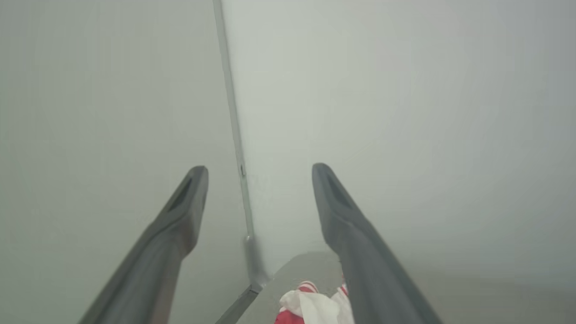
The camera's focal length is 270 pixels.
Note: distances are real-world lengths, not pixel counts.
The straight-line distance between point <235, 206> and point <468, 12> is 72 cm.
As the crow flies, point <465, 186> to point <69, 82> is 77 cm.
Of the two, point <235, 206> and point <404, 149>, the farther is point <235, 206>.
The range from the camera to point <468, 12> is 49 cm.
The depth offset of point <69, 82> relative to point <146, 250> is 34 cm.
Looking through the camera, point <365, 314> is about 6 cm away.
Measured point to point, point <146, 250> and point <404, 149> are 62 cm apart.
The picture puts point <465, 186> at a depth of 57 cm.
